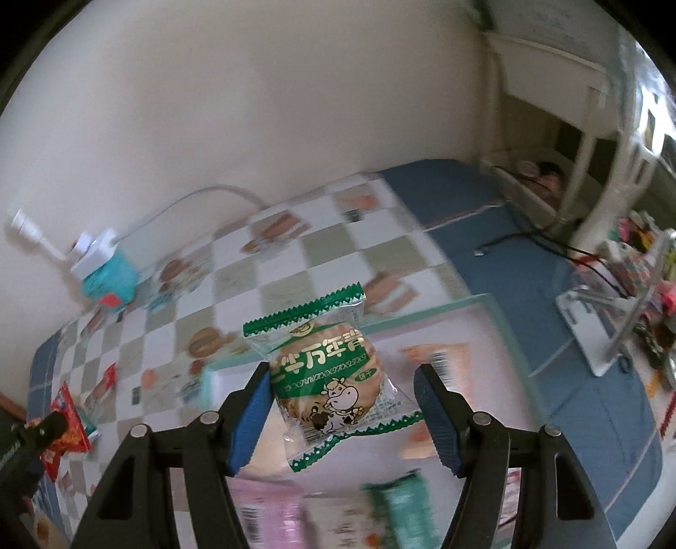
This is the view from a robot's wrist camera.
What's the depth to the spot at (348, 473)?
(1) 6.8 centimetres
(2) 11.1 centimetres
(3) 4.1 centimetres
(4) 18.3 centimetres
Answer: 4
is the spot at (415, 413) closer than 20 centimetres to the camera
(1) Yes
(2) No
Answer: 1
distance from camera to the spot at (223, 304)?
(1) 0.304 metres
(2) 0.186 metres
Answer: 1
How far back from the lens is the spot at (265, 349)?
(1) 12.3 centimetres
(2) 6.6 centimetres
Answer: 1
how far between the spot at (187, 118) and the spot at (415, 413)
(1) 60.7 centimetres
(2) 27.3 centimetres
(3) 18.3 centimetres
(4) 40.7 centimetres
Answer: 4
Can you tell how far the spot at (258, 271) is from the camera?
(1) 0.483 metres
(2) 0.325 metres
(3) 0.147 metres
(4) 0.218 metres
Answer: 2
